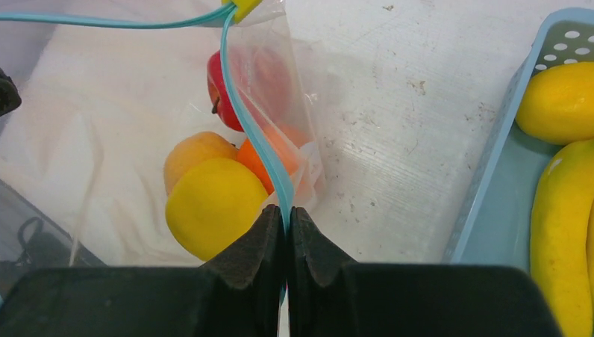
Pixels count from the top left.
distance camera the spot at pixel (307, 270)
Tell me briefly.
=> The camera sees the spot at pixel (307, 270) at a depth of 7.4cm.
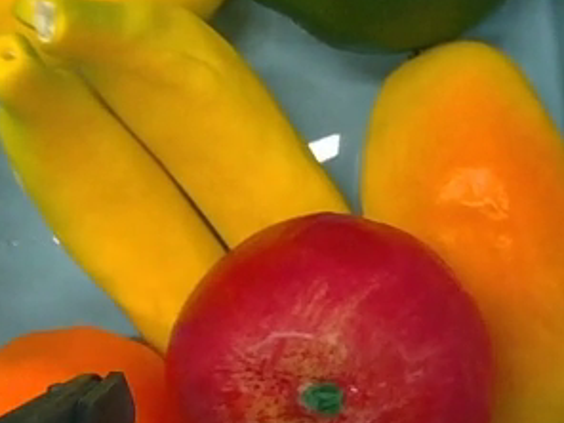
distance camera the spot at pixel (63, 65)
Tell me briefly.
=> The camera sees the spot at pixel (63, 65) at a depth of 19.1cm.
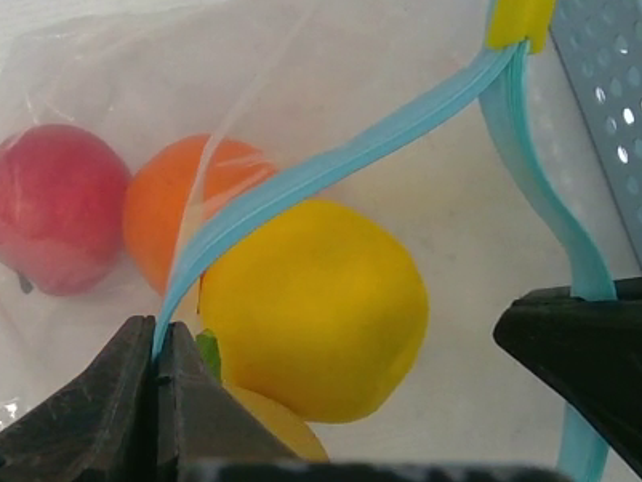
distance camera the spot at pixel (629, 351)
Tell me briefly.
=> The camera sees the spot at pixel (629, 351) at a depth of 18.3cm.
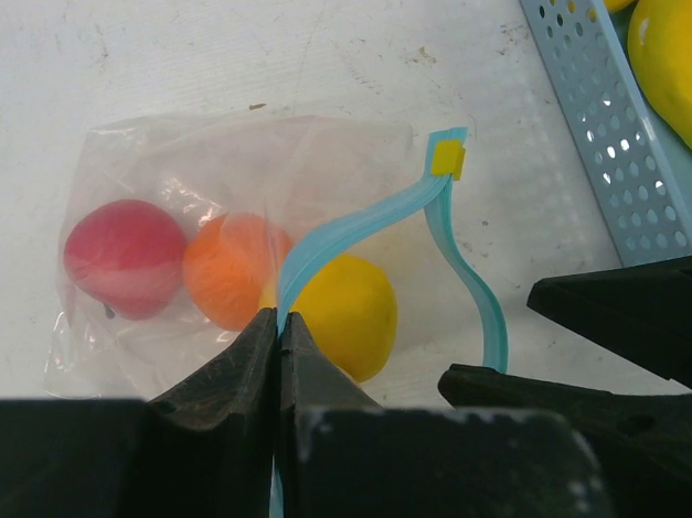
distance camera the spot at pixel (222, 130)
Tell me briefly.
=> The camera sees the spot at pixel (222, 130) at a depth of 34.6cm.
